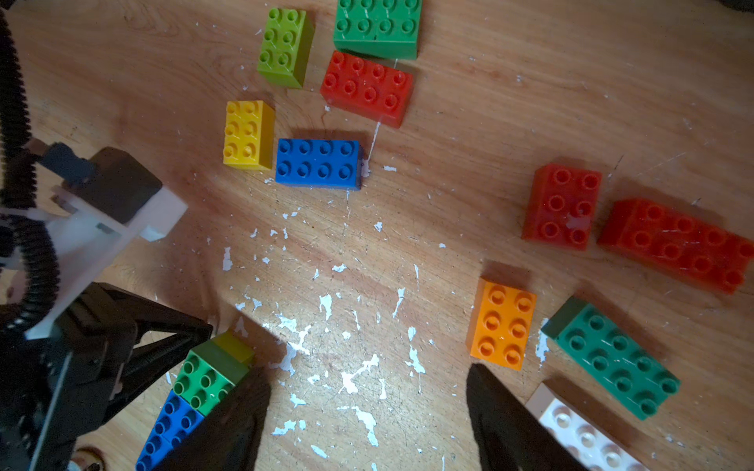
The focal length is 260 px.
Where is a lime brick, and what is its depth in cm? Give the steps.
Position in the image: (289, 33)
Endpoints: (262, 42), (309, 51)
Size in the image = √((309 − 262)² + (51 − 42)²) = 48 px
Real size ≈ 3.7 cm
Depth = focal length × real size ÷ size in the image = 260 × 3.7 ÷ 48 = 20.0 cm
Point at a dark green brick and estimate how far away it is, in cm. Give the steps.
Position in the image: (632, 375)
Endpoints: (594, 377), (629, 337)
Size in the image = √((629 − 594)² + (377 − 337)²) = 53 px
Real size ≈ 3.0 cm
Depth = focal length × real size ÷ size in the image = 260 × 3.0 ÷ 53 = 14.7 cm
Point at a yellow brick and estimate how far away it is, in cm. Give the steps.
Position in the image: (249, 118)
Endpoints: (225, 133), (273, 136)
Size in the image = √((273 − 225)² + (136 − 133)²) = 48 px
Real size ≈ 3.8 cm
Depth = focal length × real size ÷ size in the image = 260 × 3.8 ÷ 48 = 20.6 cm
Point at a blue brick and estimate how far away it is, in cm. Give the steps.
Position in the image: (315, 162)
Endpoints: (277, 161), (360, 165)
Size in the image = √((360 − 277)² + (165 − 161)²) = 83 px
Real size ≈ 6.6 cm
Depth = focal length × real size ÷ size in the image = 260 × 6.6 ÷ 83 = 20.7 cm
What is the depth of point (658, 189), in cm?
17.5
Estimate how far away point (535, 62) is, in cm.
19.2
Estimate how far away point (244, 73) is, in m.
0.237
